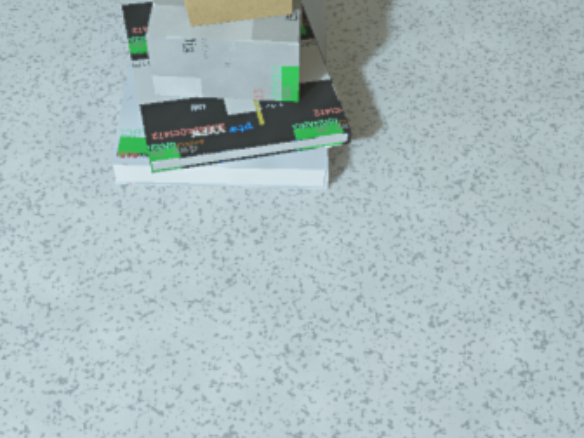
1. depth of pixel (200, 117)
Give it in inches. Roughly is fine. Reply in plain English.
Relative to the camera, pixel (200, 117) sits at a depth of 23 inches.
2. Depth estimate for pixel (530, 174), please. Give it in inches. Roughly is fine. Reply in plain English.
The depth of pixel (530, 174) is 23 inches.
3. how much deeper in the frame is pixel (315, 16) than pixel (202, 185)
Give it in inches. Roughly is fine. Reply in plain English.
The additional distance from the camera to pixel (315, 16), beyond pixel (202, 185), is 3 inches.
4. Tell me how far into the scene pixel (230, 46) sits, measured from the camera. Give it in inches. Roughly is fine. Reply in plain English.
The estimated depth of pixel (230, 46) from the camera is 22 inches.
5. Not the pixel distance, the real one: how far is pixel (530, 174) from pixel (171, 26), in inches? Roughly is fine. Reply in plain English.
The real-world distance between pixel (530, 174) and pixel (171, 26) is approximately 11 inches.
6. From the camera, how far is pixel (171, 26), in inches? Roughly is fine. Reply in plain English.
The camera sees pixel (171, 26) at a depth of 22 inches.
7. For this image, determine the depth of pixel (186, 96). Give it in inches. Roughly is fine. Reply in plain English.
Pixel (186, 96) appears at a camera distance of 23 inches.
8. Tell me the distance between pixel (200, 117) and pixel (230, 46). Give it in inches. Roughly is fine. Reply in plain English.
Between pixel (200, 117) and pixel (230, 46), the distance is 2 inches.
